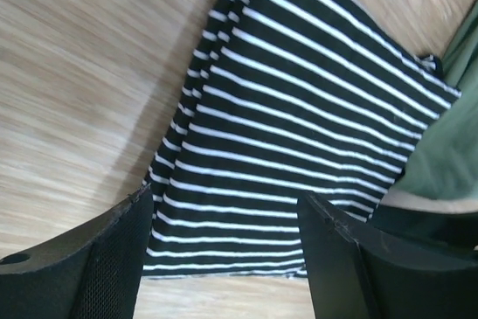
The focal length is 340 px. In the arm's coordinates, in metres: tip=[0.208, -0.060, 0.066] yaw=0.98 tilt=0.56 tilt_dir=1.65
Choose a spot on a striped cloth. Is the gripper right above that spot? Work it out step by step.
Striped cloth: pixel (302, 100)
Spot straight below the gripper: (199, 158)
Error right in the image ≈ 0.058 m
Error up in the image ≈ 0.022 m
Image right, in the arm's axes = (cos(yaw), sin(yaw)) = (cos(0.98), sin(0.98)) = (0.557, 0.830)
Image up, in the arm's axes = (-sin(yaw), cos(yaw)) = (-0.830, 0.557)
Move = error right × image right + error up × image up = 0.058 × (0.557, 0.830) + 0.022 × (-0.830, 0.557) = (0.014, 0.060) m
Target = tip + move = (0.208, -0.060) + (0.014, 0.060) = (0.222, 0.000) m
Distance to move = √(0.014² + 0.060²) = 0.062 m
Lined up (within 0.02 m)? 0.062 ≥ 0.02, so no
